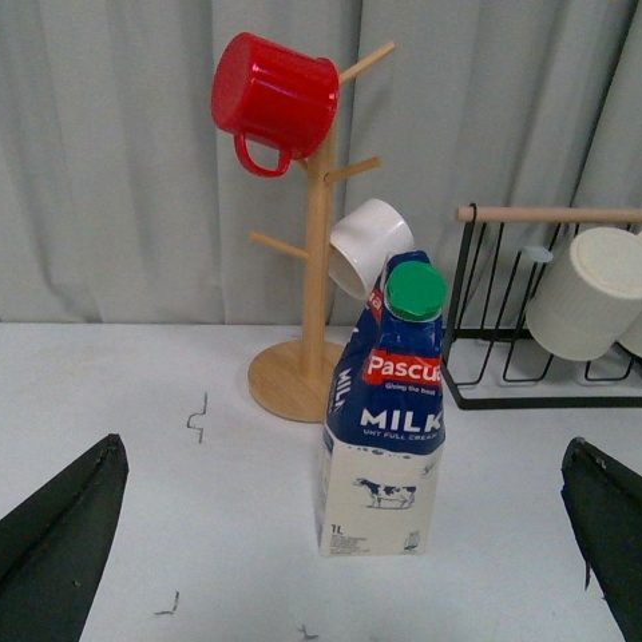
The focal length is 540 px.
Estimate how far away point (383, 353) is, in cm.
27.9
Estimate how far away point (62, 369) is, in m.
0.558
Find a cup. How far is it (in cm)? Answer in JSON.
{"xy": [276, 94], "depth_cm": 35.9}
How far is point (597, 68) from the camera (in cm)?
48.1
